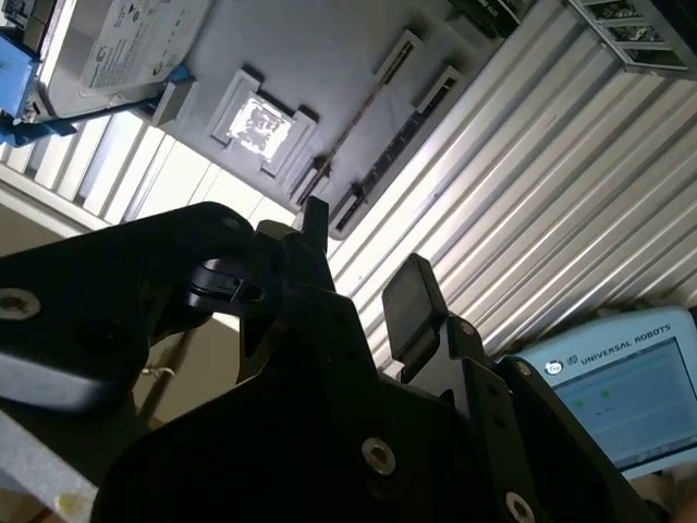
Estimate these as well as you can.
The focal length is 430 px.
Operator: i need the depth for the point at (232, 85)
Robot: about 11.6 inches
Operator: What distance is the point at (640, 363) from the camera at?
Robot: about 15.6 inches
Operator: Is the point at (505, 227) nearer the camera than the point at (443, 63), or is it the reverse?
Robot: the point at (443, 63)
